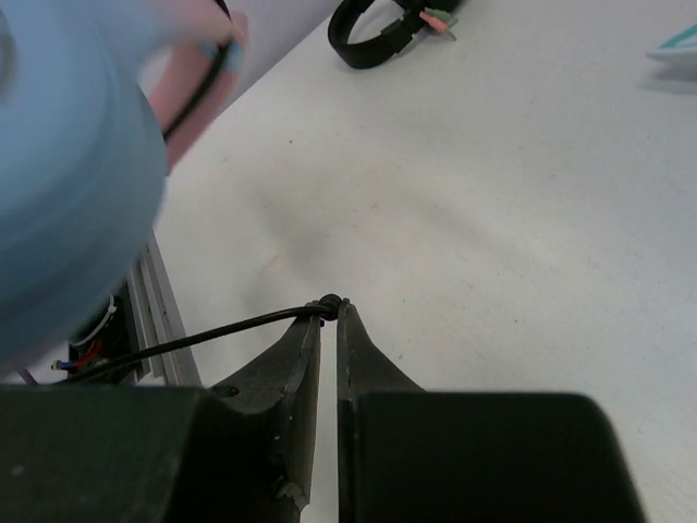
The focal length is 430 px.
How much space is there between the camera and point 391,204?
0.354 metres

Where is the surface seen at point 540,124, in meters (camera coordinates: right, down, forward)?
(0.145, -0.108, 0.319)

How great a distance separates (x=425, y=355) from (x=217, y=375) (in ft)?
0.581

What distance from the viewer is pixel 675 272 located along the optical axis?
21.3 cm

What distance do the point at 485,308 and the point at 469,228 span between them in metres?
0.066

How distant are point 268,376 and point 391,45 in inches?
19.05

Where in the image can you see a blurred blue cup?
[65,185]

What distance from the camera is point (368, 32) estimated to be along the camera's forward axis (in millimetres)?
573

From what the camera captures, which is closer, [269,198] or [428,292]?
[428,292]

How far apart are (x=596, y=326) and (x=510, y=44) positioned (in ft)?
0.989

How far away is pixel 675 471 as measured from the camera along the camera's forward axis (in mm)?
171

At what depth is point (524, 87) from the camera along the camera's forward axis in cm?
35.3

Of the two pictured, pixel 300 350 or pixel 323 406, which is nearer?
pixel 300 350

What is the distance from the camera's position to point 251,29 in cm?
68.1

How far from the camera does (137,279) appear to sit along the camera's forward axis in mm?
529

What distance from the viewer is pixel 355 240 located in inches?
13.78

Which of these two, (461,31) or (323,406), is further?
(461,31)

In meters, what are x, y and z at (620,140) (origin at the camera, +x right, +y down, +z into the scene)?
(0.177, -0.084, 0.276)
